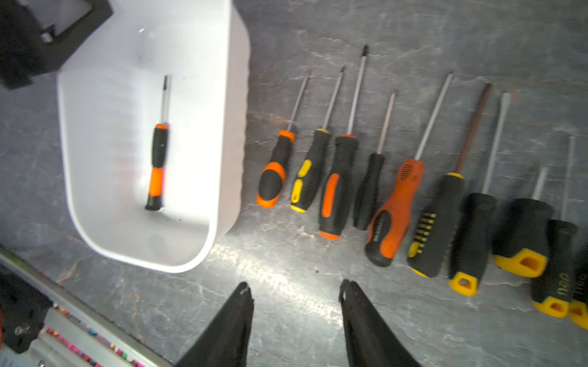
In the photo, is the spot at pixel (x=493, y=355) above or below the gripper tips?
Below.
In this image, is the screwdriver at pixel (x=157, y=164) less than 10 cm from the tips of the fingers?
No.
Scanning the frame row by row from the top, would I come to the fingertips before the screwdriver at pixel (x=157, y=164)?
No.
